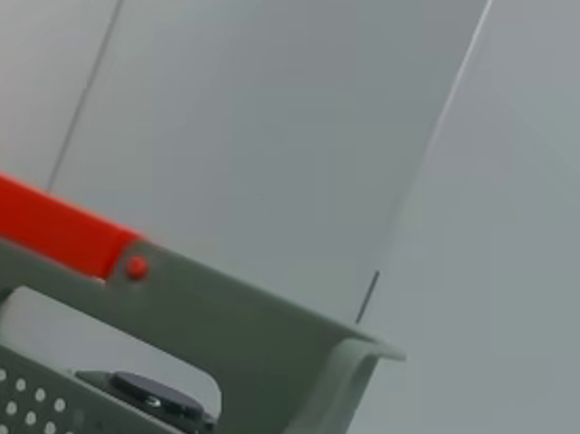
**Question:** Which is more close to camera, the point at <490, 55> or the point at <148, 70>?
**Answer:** The point at <148, 70>.

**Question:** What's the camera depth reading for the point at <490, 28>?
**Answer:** 996 millimetres.

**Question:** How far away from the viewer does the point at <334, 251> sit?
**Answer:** 928 millimetres.

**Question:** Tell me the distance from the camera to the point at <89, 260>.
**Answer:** 504 millimetres.

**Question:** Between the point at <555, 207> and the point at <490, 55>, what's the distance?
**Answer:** 127 millimetres.

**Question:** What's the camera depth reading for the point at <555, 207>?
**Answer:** 955 millimetres.

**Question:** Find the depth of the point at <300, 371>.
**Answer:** 452 millimetres.

